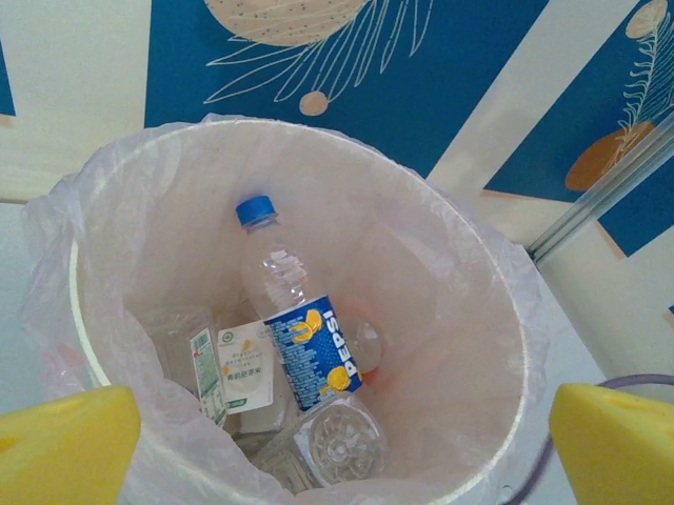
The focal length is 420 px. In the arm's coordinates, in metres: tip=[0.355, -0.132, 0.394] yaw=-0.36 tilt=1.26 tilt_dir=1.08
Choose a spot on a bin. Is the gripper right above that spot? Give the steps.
Bin: at (139, 230)
Where the gripper would land: (255, 500)
Gap right in the image ≈ -0.082 m
Gap up in the image ≈ 0.129 m
Image right, in the arm's axes = (cos(yaw), sin(yaw)) = (cos(-0.36), sin(-0.36)) = (0.936, -0.352)
Image up, in the arm's axes = (-sin(yaw), cos(yaw)) = (0.352, 0.936)
Move = gap right × image right + gap up × image up = -0.082 × (0.936, -0.352) + 0.129 × (0.352, 0.936) = (-0.031, 0.150) m
Goal = tip + move = (0.355, -0.132) + (-0.031, 0.150) = (0.324, 0.018) m
Distance to move = √((-0.031)² + 0.150²) = 0.153 m
Lined up (within 0.02 m)? 0.153 ≥ 0.02, so no
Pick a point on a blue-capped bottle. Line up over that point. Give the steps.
Blue-capped bottle: at (289, 299)
Where the gripper would land: (255, 500)
Gap right in the image ≈ 0.023 m
Gap up in the image ≈ 0.159 m
Image right, in the arm's axes = (cos(yaw), sin(yaw)) = (cos(-0.36), sin(-0.36)) = (0.936, -0.352)
Image up, in the arm's axes = (-sin(yaw), cos(yaw)) = (0.352, 0.936)
Move = gap right × image right + gap up × image up = 0.023 × (0.936, -0.352) + 0.159 × (0.352, 0.936) = (0.077, 0.141) m
Goal = tip + move = (0.355, -0.132) + (0.077, 0.141) = (0.432, 0.009) m
Distance to move = √(0.077² + 0.141²) = 0.161 m
Already lined up (within 0.02 m)? 0.161 ≥ 0.02, so no
